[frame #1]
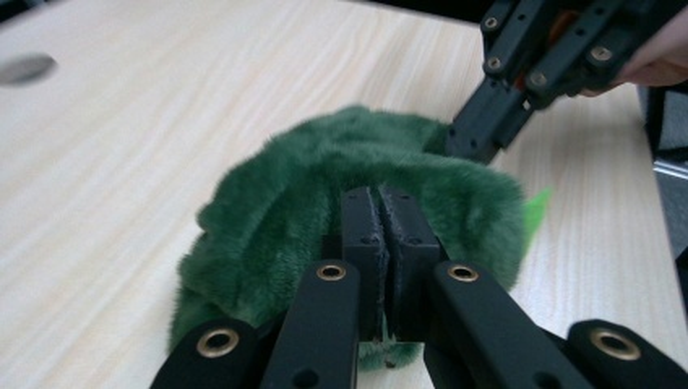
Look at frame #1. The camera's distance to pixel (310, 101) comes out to 29.2 centimeters.
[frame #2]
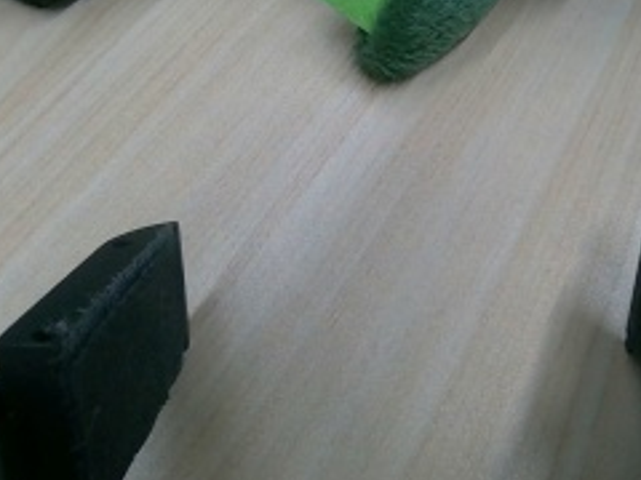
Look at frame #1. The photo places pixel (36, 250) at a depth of 20.3 centimeters.
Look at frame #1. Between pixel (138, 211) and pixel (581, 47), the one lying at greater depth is pixel (138, 211).
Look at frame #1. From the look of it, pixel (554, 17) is 16.9 centimeters from the camera.
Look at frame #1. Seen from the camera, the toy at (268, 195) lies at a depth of 14.6 centimeters.
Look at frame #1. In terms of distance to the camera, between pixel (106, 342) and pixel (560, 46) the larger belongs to pixel (106, 342).
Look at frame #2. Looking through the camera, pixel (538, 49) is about 13.3 centimeters away.
